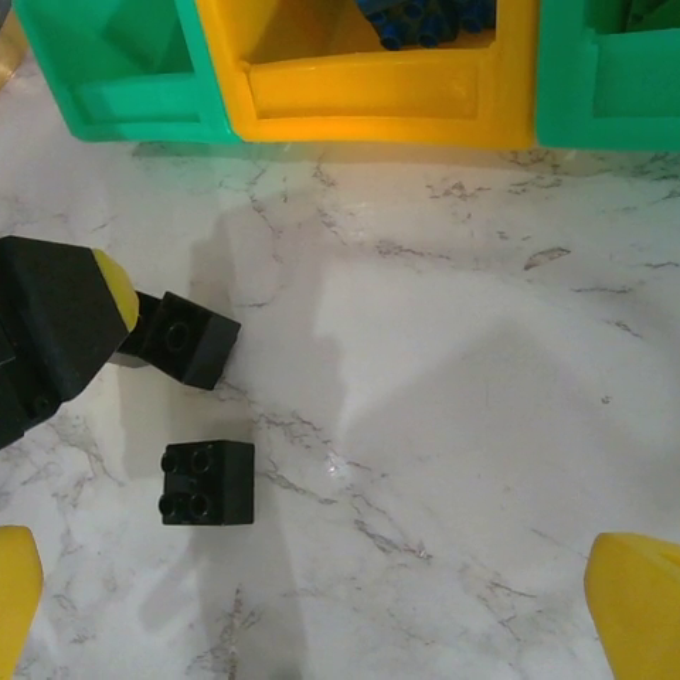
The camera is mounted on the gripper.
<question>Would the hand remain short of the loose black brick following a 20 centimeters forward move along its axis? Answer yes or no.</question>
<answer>no</answer>
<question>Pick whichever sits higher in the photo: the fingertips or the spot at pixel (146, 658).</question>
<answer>the fingertips</answer>
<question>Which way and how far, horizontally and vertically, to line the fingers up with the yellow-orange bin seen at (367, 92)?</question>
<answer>1.7 centimeters to the right; 7.1 centimeters up</answer>
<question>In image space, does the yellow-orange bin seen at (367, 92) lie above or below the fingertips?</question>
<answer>above</answer>
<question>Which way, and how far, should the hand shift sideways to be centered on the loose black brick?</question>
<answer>4.0 centimeters to the left</answer>
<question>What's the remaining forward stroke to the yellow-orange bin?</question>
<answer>13.6 centimeters</answer>
